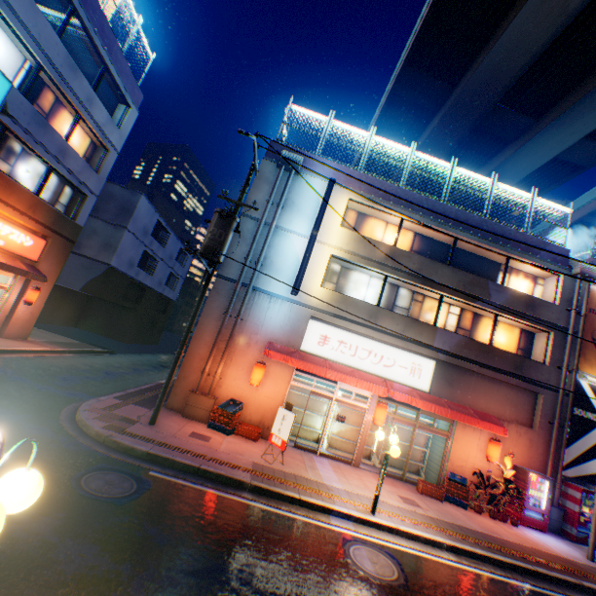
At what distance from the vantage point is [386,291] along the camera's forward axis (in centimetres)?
1523

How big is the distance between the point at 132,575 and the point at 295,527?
3.71 m

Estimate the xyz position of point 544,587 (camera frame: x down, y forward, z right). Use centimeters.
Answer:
(757, 795, 646)

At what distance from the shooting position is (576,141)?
22276 mm

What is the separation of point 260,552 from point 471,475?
446 inches

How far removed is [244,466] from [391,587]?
4.56 m

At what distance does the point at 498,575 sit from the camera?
7830 millimetres

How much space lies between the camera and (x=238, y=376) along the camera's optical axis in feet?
42.2

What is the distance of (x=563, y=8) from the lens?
1586 cm

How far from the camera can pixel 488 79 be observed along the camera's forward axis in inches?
798

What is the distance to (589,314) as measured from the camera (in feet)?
48.4

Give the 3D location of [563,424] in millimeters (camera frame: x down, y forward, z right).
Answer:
(5618, 13629, 11813)

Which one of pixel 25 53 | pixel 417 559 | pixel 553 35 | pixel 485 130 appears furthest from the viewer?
pixel 485 130

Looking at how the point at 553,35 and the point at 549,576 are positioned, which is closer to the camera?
the point at 549,576

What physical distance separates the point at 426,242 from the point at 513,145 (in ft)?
56.6

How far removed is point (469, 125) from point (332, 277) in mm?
18856

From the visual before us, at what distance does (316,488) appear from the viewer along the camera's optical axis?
9115mm

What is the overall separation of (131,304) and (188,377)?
19.0 metres

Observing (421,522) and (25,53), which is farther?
(25,53)

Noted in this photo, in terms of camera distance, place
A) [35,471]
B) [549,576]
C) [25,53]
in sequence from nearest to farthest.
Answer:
[35,471], [549,576], [25,53]

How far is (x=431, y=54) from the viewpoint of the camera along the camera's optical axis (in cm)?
2156

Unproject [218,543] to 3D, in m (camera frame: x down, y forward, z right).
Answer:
(4.45, 5.60, -1.43)

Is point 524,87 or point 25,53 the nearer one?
point 25,53
